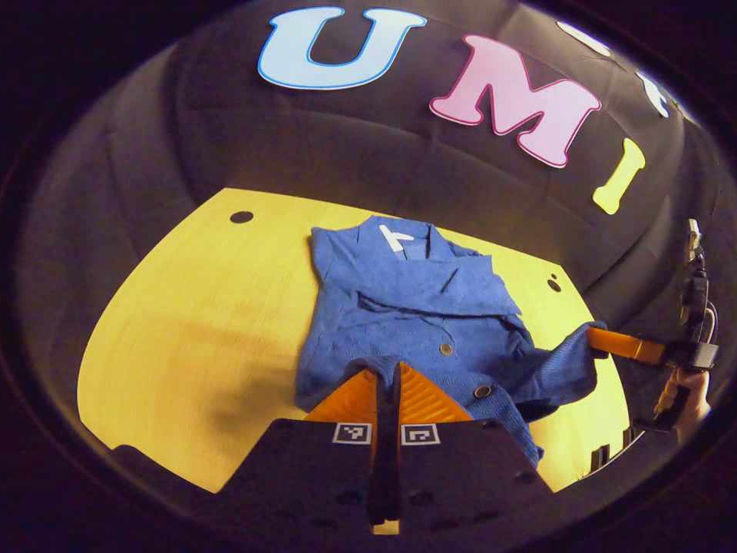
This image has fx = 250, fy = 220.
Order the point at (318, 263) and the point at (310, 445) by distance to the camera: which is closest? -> the point at (310, 445)
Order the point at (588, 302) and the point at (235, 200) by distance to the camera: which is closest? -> the point at (235, 200)
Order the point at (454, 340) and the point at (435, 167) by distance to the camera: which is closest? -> the point at (454, 340)
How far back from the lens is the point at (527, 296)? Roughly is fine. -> ~50 centimetres
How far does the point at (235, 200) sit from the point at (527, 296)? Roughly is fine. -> ~78 centimetres
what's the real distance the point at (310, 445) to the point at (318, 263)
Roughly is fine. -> ~35 centimetres
